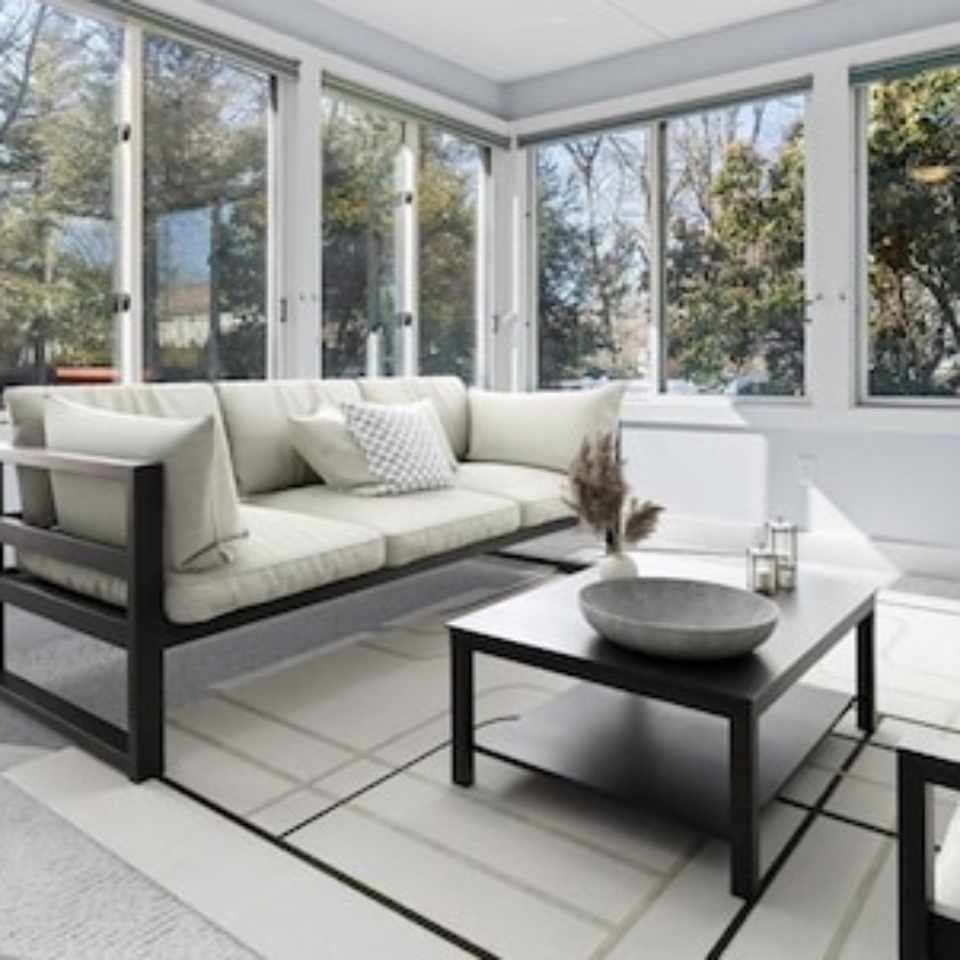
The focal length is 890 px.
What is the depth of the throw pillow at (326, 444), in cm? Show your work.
Opposite edges: (307, 413), (350, 490)
Physical span ≈ 31.9 cm
Apparent span = √((350 - 307)² + (490 - 413)²) = 88 px
Depth = focal length × physical span / apparent span = 890 × 31.9 / 88 = 322.6 cm
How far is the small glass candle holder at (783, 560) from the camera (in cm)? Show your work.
Opposite edges: (783, 519), (783, 592)
Physical span ≈ 18.3 cm
Apparent span = 592 - 519 = 73 px
Depth = focal length × physical span / apparent span = 890 × 18.3 / 73 = 223.1 cm
